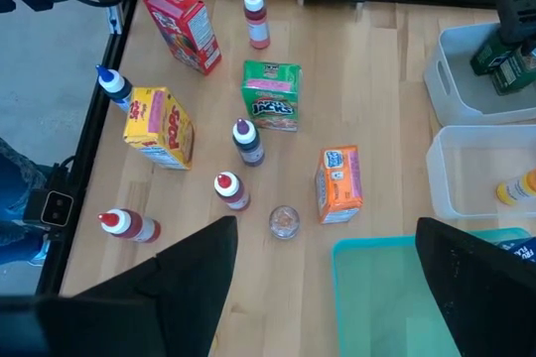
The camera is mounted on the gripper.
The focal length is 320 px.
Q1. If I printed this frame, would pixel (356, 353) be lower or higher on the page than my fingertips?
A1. lower

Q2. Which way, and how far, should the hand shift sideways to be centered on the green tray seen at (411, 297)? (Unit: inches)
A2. 6 in to the right

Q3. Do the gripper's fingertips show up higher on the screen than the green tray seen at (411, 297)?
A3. yes

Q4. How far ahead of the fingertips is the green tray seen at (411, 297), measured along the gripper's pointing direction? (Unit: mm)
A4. 258 mm

